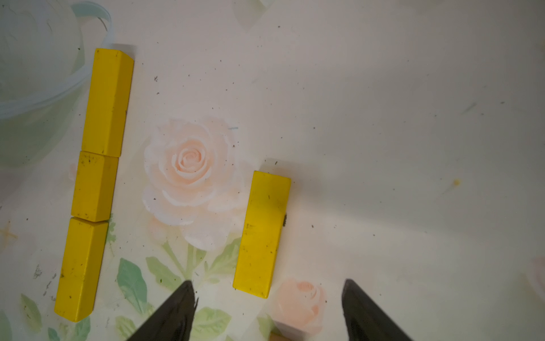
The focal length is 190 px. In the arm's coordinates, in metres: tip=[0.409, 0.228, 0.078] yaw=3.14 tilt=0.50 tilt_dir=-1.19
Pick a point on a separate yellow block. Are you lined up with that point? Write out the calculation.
Separate yellow block: at (263, 232)
Spot straight below the gripper: (285, 241)
Offset right in the picture ≈ -0.017 m
Offset up in the picture ≈ 0.009 m
Picture right, in the arm's axes = (cos(yaw), sin(yaw)) = (cos(3.14), sin(3.14)) = (-1.000, 0.002)
Picture up, in the arm's axes = (-sin(yaw), cos(yaw)) = (-0.002, -1.000)
Move = offset right * picture right + offset up * picture up = -0.017 * (-1.000, 0.002) + 0.009 * (-0.002, -1.000) = (0.017, -0.009) m
Target = tip + move = (0.409, 0.228) + (0.017, -0.009) = (0.426, 0.219) m
Distance to move = sqrt(0.017^2 + (-0.009)^2) = 0.019 m
Lined up (within 0.02 m)? 0.019 < 0.02, so yes
